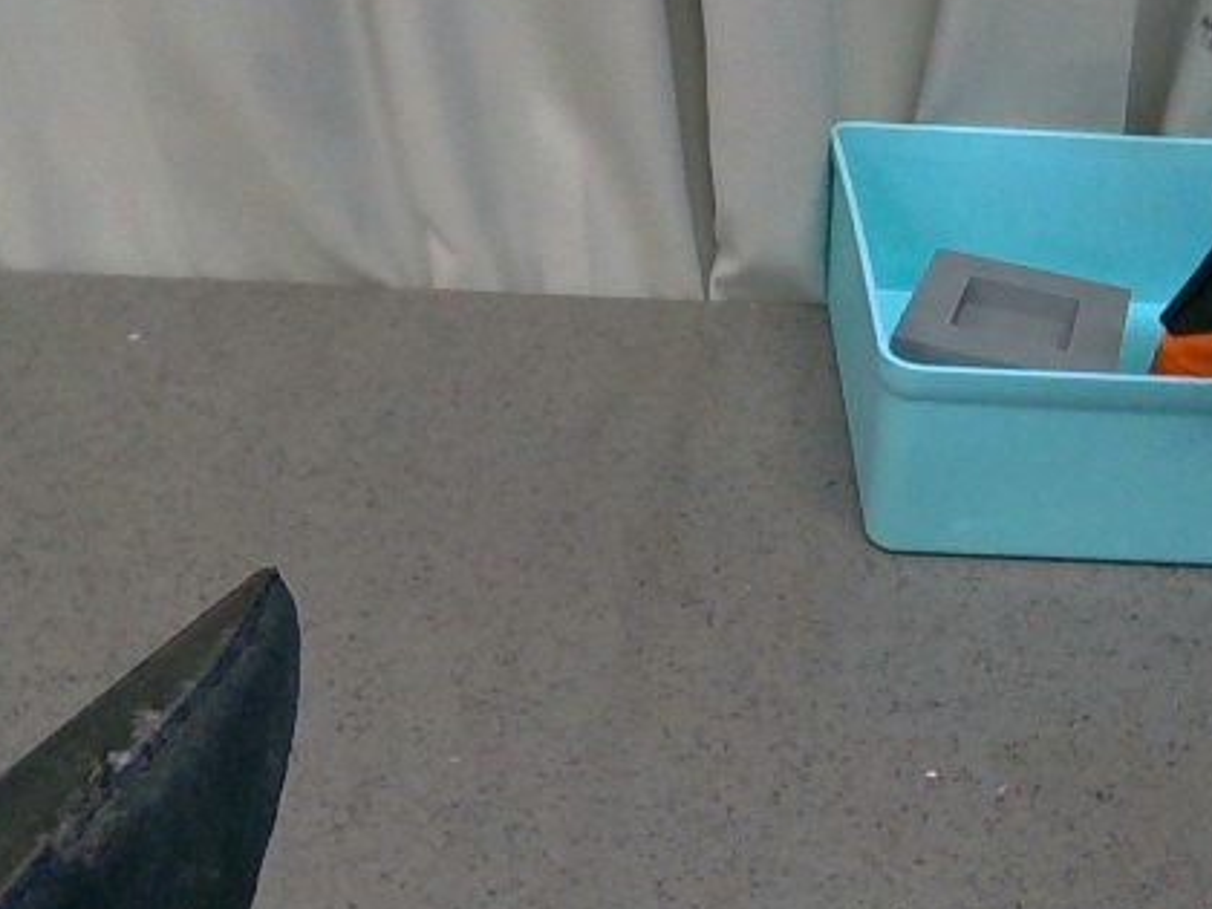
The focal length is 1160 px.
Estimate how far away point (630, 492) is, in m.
0.52
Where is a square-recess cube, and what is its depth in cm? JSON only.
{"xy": [999, 313], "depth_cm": 51.6}
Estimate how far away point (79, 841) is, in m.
0.07
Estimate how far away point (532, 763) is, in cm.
39.7
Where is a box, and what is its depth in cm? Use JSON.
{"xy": [988, 463], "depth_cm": 45.2}
